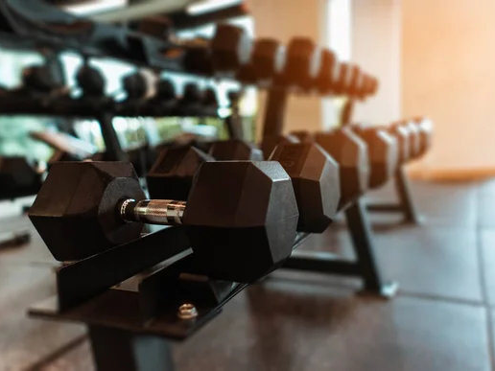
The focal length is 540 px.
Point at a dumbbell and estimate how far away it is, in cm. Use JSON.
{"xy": [209, 215], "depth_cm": 63.0}
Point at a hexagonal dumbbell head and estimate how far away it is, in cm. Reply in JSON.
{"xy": [241, 219], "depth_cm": 61.8}
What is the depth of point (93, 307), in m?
0.698
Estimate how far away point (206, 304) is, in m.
0.676
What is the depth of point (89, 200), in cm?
66.3
